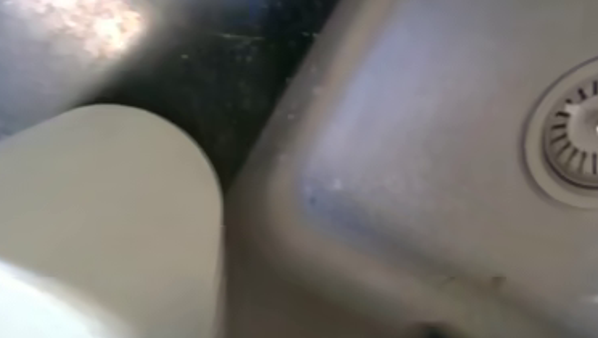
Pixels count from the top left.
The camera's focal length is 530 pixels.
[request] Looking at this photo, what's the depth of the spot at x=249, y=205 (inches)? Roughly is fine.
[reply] Roughly 6 inches.
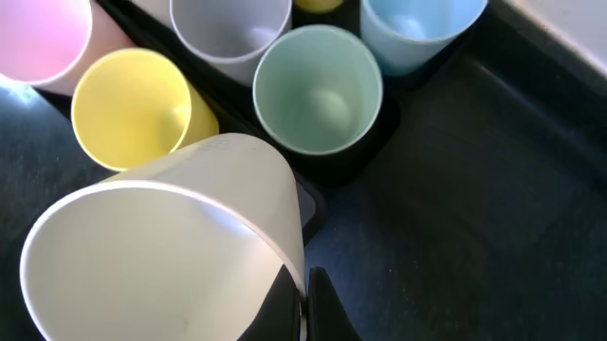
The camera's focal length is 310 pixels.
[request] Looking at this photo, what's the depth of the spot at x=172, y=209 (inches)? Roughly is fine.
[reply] Roughly 5 inches.
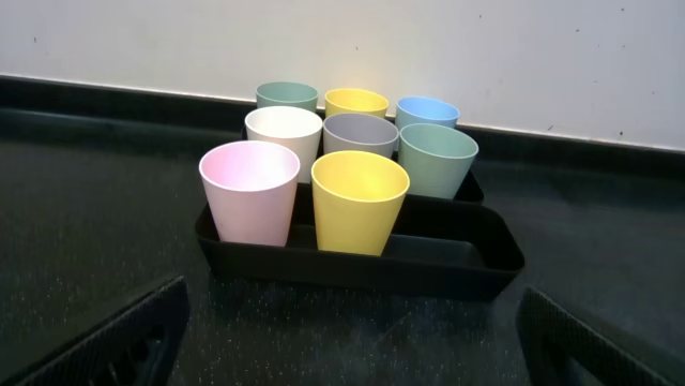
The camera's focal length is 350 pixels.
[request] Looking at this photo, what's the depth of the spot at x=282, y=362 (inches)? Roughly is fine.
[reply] Roughly 9 inches.
